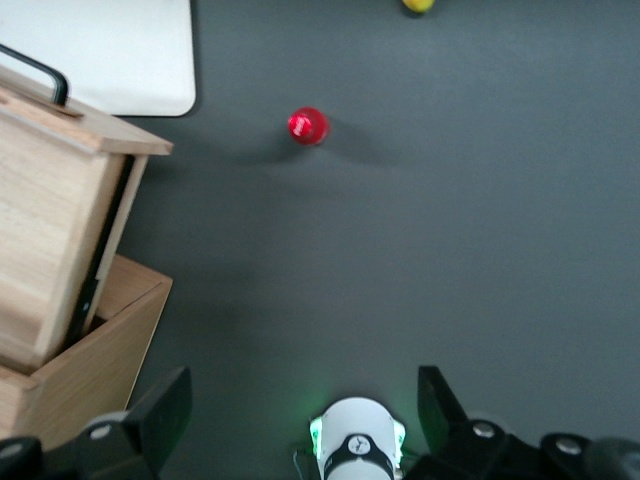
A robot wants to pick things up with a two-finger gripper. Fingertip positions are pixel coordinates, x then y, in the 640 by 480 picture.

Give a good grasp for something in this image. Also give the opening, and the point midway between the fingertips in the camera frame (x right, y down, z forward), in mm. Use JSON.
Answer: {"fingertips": [[283, 131], [323, 124]], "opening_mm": 52, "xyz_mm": [-27, -145, 496]}

